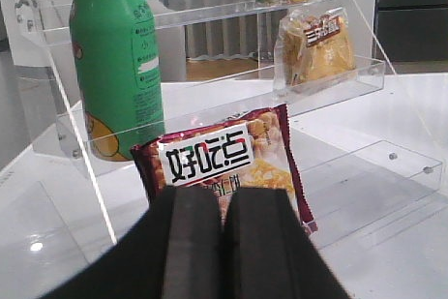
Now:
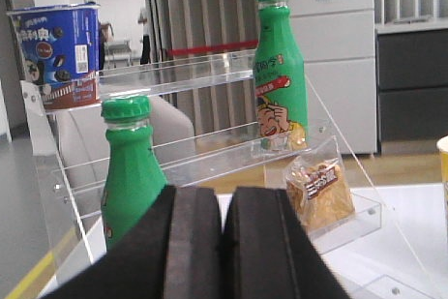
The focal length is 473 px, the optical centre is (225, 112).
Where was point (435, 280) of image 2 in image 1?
[434, 151]
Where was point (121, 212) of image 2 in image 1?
[92, 27]
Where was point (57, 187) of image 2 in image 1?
[22, 17]
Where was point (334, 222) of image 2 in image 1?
[333, 77]
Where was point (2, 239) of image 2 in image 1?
out of view
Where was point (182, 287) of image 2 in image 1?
on the gripper
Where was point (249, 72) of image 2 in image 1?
out of view
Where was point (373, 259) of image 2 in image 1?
[369, 134]
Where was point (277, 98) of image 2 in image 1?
out of view
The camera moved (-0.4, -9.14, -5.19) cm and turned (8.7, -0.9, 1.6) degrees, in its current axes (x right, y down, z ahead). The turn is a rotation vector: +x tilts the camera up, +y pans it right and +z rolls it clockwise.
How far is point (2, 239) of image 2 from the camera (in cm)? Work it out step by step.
Match in image 1: out of view, so can't triangulate
Depth by eye ≈ 263.3 cm
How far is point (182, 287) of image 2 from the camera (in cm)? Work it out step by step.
Match in image 1: it moves with the camera, so can't triangulate
Depth by eye ≈ 7.8 cm
